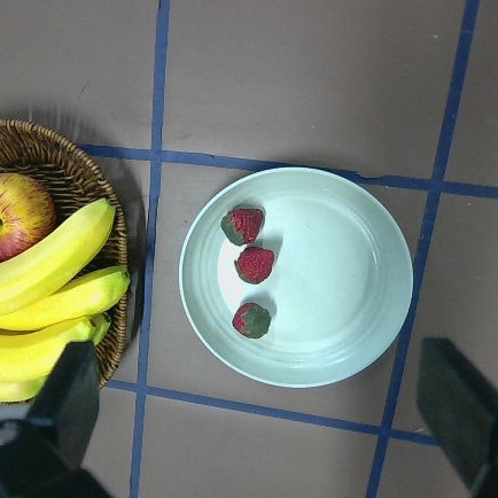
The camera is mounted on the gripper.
will need to grip the small red strawberry at pixel (250, 320), how wide is it
[mm] No need to be exact. Just the number.
=> 32
How far is the small red strawberry at pixel (250, 320) from where the picture was taken? [mm] No need to be exact. Just the number.
=> 461
